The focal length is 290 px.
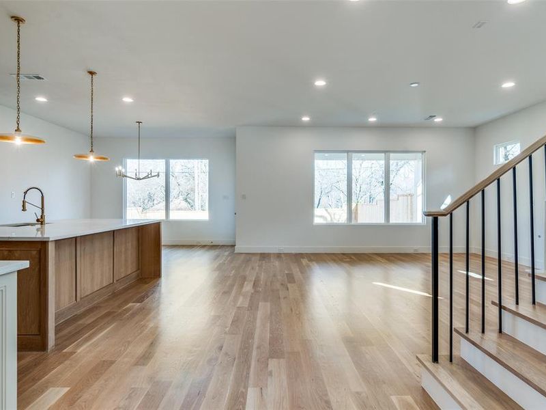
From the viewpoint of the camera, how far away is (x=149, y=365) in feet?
6.93

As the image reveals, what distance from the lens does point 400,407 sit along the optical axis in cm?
164

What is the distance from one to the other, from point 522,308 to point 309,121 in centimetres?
523

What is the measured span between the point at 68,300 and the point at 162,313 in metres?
0.93

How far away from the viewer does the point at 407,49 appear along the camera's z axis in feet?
10.6

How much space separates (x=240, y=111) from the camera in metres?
5.64

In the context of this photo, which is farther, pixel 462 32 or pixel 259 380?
pixel 462 32

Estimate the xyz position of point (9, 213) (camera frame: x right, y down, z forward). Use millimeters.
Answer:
(-5085, 164, 5690)

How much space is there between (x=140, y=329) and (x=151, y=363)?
0.68 metres

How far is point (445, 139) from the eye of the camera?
6754 mm

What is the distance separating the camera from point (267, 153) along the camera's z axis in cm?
680

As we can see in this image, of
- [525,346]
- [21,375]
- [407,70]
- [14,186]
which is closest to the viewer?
[525,346]

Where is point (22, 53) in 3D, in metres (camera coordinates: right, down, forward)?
(-2.92, -1.77, 3.44)

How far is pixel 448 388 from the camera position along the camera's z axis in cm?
153

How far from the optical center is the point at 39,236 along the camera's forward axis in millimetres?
2376

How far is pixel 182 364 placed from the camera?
2.12 metres

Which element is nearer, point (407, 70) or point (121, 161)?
point (407, 70)

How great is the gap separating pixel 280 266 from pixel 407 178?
390cm

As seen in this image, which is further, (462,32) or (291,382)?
(462,32)

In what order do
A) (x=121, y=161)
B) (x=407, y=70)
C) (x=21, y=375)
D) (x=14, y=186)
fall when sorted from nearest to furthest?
(x=21, y=375)
(x=407, y=70)
(x=14, y=186)
(x=121, y=161)

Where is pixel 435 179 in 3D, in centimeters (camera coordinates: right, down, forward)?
(387, -61, 675)

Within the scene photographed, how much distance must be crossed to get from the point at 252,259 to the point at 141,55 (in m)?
4.05

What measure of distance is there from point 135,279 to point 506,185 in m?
7.00
